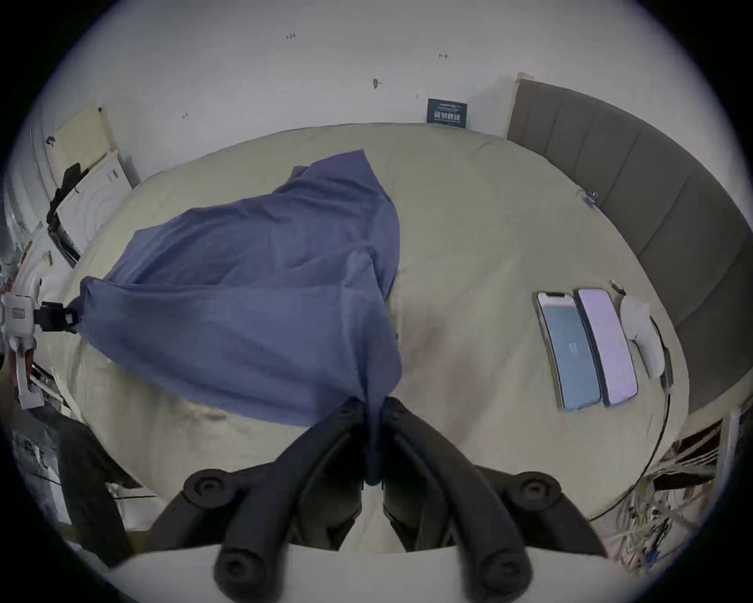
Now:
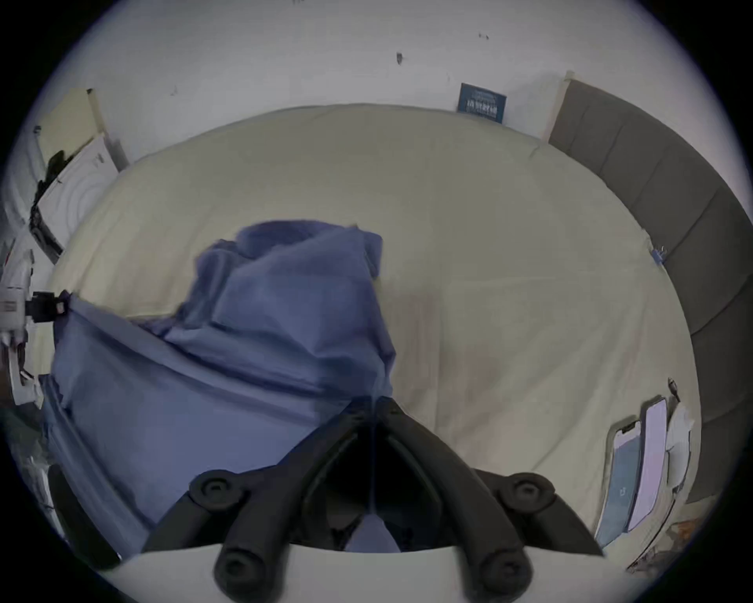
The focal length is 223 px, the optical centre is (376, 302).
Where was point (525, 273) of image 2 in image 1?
[444, 206]
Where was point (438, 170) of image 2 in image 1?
[396, 164]
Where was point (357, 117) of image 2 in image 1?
[343, 134]
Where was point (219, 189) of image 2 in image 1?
[251, 184]
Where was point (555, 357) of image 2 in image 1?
[464, 242]
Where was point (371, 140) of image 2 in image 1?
[353, 150]
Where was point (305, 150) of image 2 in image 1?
[308, 159]
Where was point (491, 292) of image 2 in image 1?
[419, 214]
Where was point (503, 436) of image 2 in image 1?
[428, 273]
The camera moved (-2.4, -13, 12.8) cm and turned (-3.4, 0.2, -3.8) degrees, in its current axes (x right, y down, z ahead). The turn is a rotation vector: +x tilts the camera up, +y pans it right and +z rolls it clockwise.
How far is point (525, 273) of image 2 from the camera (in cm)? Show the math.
In image 1: (444, 206)
Lens distortion: too large to triangulate
Depth: about 17.4 cm
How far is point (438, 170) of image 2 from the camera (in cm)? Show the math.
In image 1: (396, 164)
Lens distortion: too large to triangulate
Depth: about 25.9 cm
